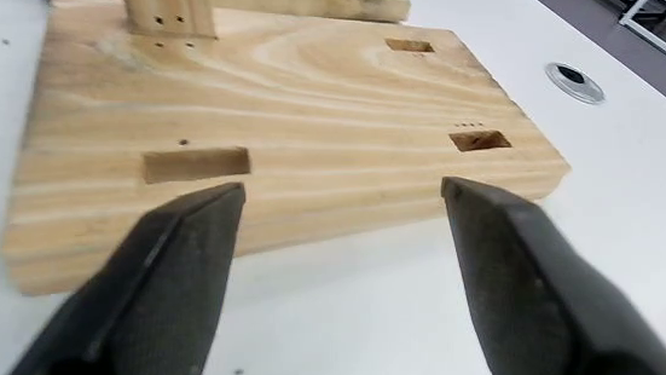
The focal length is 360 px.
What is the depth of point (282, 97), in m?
0.175
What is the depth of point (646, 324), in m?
0.054
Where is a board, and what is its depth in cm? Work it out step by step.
Location: (342, 120)
Edge pixels: (22, 150), (476, 61)
Apparent span = √((476 − 22)² + (150 − 61)²) = 463 px
Physical span ≈ 24.4 cm
Distance = focal length × physical span ÷ apparent span = 360 × 24.4 ÷ 463 = 19.0 cm
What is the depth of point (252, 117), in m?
0.161
